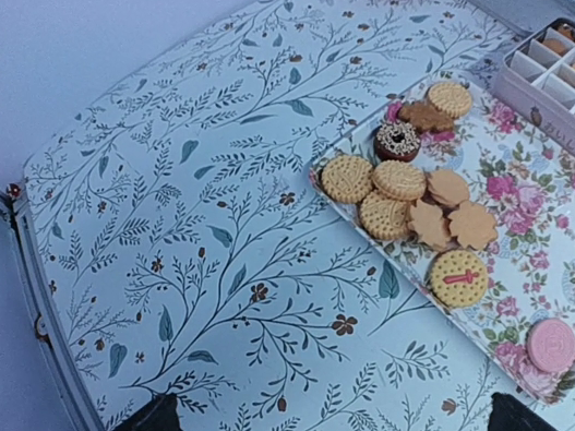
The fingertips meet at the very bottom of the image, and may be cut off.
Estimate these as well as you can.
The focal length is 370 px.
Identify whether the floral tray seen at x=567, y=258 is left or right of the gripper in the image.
Right for the floral tray seen at x=567, y=258.

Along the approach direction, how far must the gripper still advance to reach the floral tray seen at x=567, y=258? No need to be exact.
The floral tray seen at x=567, y=258 is 0.19 m ahead.

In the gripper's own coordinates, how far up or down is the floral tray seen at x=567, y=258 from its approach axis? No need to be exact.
It's 0.06 m down.

